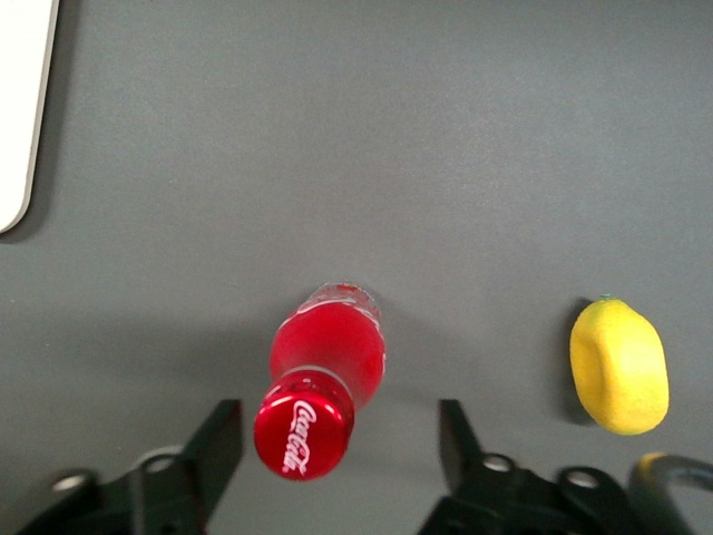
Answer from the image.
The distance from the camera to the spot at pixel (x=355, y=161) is 29 cm.
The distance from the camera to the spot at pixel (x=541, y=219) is 30 cm.
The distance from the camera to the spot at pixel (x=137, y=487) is 9 cm.
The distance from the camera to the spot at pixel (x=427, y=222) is 30 cm.
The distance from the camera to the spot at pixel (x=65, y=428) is 31 cm.
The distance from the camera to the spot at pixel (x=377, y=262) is 30 cm.
